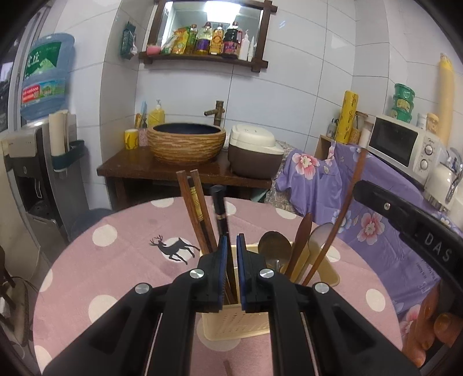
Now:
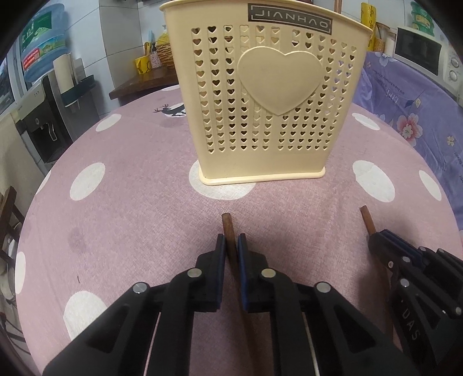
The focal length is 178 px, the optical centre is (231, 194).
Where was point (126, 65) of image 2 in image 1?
[115, 137]
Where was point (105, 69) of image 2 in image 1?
[96, 139]
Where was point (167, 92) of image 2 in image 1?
[157, 210]
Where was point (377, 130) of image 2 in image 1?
[336, 261]
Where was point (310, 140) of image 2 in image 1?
hidden
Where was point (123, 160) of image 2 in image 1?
hidden
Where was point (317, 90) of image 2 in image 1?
hidden
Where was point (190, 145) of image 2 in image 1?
hidden
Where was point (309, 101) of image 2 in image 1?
hidden
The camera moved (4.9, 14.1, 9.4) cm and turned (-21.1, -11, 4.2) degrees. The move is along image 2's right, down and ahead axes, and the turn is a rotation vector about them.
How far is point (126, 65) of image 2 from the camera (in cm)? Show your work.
Same point in image 1: (115, 137)
Lens distortion: too large to triangulate
Depth by eye ≈ 61.4 cm
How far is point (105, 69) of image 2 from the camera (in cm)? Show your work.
Same point in image 1: (96, 139)
Lens distortion: too large to triangulate
Depth by eye ≈ 50.1 cm
